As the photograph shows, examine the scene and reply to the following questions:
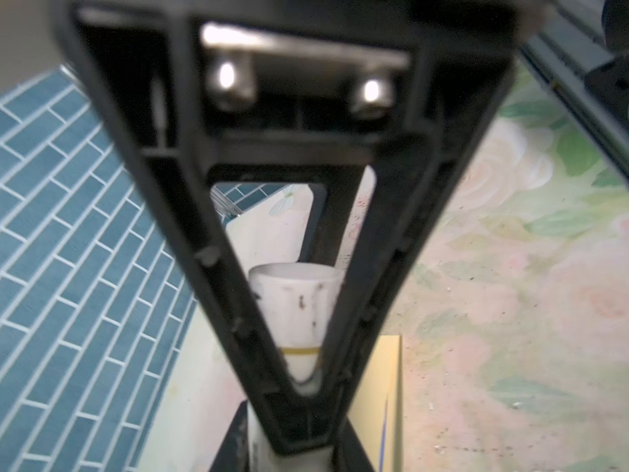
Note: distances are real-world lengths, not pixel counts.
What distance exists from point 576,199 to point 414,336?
197mm

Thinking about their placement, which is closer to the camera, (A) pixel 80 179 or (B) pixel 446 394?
(B) pixel 446 394

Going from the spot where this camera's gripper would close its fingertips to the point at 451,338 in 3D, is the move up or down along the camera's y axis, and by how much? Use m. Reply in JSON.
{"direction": "down", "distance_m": 0.039}

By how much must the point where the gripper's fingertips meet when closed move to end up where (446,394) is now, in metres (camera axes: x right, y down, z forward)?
(0.131, 0.079, 0.158)

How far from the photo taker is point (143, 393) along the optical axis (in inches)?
19.52

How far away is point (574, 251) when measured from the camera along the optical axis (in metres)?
0.26

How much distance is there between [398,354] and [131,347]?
1.740 ft

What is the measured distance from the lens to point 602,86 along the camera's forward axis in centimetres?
33.6

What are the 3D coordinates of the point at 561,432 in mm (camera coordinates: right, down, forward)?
(177, 132, 199)

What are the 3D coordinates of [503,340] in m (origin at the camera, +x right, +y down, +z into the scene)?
(0.168, 0.088, 0.250)

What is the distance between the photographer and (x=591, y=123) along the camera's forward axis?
32.7cm

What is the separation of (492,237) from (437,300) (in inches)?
3.43

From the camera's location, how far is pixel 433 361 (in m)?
0.27

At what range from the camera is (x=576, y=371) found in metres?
0.21

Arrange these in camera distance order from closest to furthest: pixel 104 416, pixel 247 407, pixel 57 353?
pixel 247 407
pixel 57 353
pixel 104 416

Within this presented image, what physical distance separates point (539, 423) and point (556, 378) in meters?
0.04

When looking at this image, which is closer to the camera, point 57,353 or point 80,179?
point 57,353

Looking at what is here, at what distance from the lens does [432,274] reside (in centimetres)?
32.4

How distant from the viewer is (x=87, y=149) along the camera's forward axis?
553mm

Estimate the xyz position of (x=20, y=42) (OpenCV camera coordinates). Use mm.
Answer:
(-71, -44, 60)

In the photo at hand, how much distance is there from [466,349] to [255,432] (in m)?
0.26

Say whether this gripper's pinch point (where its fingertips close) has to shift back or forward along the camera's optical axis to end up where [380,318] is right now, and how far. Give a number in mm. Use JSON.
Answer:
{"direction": "back", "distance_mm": 31}

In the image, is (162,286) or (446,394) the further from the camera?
(162,286)

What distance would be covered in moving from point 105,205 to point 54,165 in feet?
0.35

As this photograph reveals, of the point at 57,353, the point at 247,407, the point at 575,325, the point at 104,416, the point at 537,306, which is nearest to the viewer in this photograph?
the point at 247,407

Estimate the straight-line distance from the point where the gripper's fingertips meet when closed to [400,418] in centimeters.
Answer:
21.9

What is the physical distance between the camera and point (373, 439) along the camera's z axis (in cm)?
25.6
